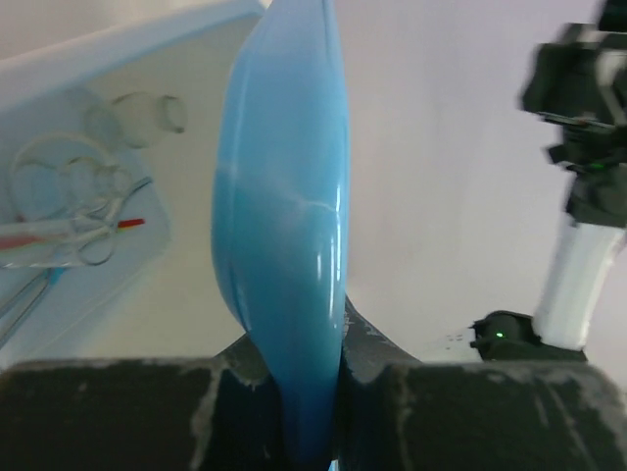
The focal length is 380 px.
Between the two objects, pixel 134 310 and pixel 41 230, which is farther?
pixel 134 310

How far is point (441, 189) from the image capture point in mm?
740

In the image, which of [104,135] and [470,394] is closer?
[470,394]

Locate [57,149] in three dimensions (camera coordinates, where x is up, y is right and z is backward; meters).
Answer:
(0.073, -0.224, -0.323)

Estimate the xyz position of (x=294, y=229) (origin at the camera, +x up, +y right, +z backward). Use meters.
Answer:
(0.001, -0.005, -0.076)

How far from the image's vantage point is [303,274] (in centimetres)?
7.6

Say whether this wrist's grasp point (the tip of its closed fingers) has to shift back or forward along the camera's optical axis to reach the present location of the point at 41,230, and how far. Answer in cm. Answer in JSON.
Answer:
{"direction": "forward", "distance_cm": 16.3}

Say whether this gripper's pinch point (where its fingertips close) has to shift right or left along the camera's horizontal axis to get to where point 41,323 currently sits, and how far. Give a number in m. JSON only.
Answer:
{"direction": "left", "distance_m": 0.219}

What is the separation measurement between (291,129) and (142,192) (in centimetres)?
37.1

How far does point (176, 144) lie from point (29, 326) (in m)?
0.228

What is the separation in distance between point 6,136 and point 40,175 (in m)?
0.036

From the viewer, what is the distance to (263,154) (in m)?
0.079

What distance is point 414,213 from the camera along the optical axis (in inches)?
30.13

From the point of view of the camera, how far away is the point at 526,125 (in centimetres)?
67.0

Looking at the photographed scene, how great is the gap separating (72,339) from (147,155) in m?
0.192

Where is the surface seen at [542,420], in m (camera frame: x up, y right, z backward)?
(-0.015, 0.018, -0.031)

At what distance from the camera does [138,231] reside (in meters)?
0.398

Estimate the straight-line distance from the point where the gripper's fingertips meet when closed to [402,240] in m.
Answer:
0.664

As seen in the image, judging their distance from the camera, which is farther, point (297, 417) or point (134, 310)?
point (134, 310)

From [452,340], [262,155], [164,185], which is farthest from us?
[452,340]

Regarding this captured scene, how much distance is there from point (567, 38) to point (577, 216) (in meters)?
0.205

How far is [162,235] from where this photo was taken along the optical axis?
0.428m

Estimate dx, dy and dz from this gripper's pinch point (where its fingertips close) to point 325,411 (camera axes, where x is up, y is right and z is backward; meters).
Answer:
(-0.019, 0.004, 0.068)

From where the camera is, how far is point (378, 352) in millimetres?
78

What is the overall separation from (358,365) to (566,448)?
0.136 ft

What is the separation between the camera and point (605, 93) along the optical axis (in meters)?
0.327

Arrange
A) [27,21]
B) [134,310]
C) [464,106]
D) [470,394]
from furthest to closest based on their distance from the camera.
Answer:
[464,106] > [134,310] > [27,21] > [470,394]
